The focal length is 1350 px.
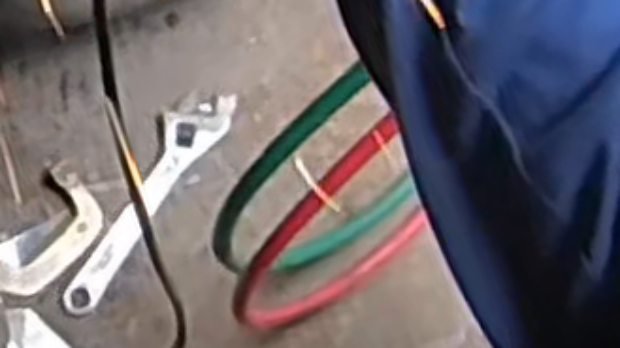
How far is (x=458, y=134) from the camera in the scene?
1.295ft

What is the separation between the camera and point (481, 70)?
1.255ft

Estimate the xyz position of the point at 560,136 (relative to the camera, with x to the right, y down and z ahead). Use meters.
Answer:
(0.068, -0.011, 0.378)

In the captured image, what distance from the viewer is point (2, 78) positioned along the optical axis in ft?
3.392

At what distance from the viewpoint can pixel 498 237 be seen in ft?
1.326

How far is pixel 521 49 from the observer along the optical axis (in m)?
0.377

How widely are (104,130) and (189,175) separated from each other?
0.241 ft

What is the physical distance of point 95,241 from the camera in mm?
1002

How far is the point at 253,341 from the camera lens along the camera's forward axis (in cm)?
101.3

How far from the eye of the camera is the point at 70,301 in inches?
39.09

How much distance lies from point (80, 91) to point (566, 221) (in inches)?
27.71

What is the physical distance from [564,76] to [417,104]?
0.044 m

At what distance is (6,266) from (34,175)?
0.074 m

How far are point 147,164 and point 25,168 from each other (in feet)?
0.316

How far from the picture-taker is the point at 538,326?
409 mm

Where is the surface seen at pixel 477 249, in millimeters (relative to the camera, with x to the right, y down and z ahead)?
(49, 22, 409)

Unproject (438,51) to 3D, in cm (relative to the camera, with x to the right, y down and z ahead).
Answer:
(3.6, -3.5, 38.6)

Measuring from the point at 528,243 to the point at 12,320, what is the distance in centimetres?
64.8
